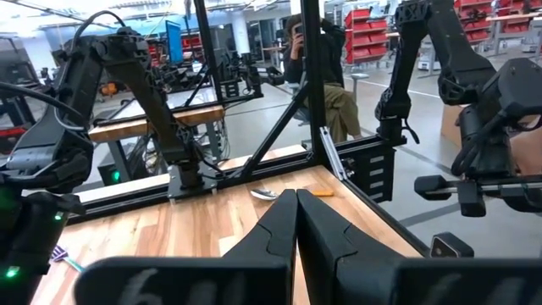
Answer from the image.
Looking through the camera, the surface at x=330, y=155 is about 0.738 m away.
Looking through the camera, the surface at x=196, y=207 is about 0.673 m away.
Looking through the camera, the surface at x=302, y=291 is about 0.415 m away.
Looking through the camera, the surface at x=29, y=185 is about 0.277 m away.
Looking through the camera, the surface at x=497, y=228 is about 1.745 m away.
